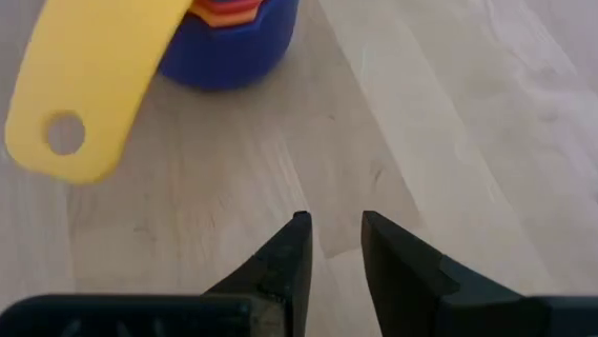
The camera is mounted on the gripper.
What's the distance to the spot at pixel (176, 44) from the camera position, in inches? 5.1
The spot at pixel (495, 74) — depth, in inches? 7.4
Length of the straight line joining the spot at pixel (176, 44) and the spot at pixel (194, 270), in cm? 8.7
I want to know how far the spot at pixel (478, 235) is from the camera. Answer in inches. 5.8
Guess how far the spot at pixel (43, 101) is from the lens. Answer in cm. 8.5
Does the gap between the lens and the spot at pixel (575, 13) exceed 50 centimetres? no
